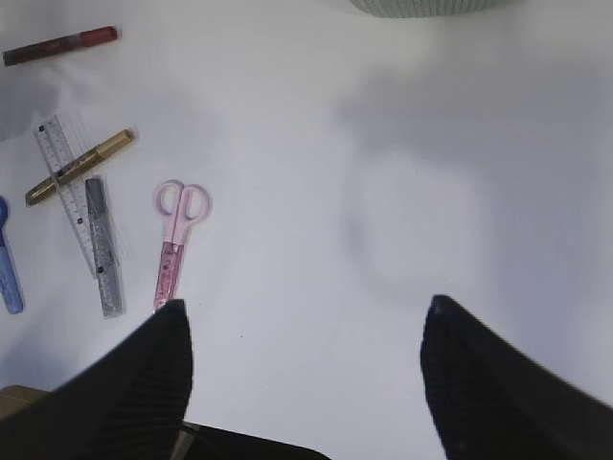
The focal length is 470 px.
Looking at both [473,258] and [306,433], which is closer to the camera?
[473,258]

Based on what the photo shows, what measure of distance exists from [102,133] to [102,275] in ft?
0.444

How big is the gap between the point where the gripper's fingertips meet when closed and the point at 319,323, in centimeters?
27.6

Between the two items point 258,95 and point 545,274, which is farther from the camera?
point 258,95

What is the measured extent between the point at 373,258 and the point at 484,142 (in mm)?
123

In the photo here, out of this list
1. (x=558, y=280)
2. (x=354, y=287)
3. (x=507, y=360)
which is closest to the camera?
(x=507, y=360)

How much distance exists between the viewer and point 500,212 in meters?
0.352

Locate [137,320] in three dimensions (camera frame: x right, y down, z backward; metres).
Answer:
(-0.158, 0.101, -0.437)

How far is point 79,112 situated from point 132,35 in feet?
0.300

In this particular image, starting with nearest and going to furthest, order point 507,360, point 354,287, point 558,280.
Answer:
point 507,360, point 558,280, point 354,287

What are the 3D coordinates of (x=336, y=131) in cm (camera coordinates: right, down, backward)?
(2.4, -6.6, -38.9)

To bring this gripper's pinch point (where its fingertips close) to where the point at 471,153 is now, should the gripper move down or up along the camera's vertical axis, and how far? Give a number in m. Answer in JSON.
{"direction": "up", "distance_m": 0.070}

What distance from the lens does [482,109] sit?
35.8cm

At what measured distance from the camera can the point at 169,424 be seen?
10.2cm

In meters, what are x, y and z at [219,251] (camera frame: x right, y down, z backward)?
(-0.078, 0.035, -0.416)

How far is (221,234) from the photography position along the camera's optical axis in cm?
41.6

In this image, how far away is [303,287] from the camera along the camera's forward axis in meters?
0.394

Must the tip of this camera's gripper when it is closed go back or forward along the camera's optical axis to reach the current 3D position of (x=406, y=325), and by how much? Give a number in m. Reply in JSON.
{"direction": "forward", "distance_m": 0.248}

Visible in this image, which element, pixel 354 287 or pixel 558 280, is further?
pixel 354 287

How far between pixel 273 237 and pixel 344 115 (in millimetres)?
118

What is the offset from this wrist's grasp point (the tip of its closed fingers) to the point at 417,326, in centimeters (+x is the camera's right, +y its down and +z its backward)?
(8.6, 6.4, -24.6)

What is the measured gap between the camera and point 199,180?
0.424 metres

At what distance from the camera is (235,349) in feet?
1.343

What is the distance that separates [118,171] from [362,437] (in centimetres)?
32.0

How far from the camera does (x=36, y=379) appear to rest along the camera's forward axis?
1.534 ft

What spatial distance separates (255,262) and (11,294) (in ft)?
0.862

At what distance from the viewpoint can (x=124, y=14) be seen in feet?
1.480
